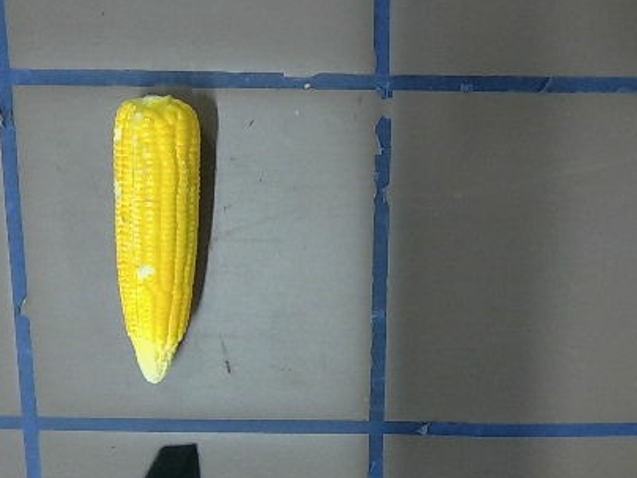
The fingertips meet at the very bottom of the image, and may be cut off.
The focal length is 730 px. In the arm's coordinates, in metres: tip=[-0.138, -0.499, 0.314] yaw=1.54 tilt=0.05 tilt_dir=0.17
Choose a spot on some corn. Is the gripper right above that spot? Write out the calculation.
Corn: at (155, 126)
Spot straight below the gripper: (378, 207)
Gap right in the image ≈ -0.129 m
Gap up in the image ≈ 0.057 m
Image right, in the arm's axes = (cos(yaw), sin(yaw)) = (cos(1.54), sin(1.54)) = (0.031, 1.000)
Image up, in the arm's axes = (-sin(yaw), cos(yaw)) = (-1.000, 0.031)
Move = gap right × image right + gap up × image up = -0.129 × (0.031, 1.000) + 0.057 × (-1.000, 0.031) = (-0.061, -0.127) m
Goal = tip + move = (-0.138, -0.499) + (-0.061, -0.127) = (-0.199, -0.626) m
Distance to move = √((-0.061)² + (-0.127)²) = 0.141 m
Lined up (within 0.02 m)? 0.141 ≥ 0.02, so no
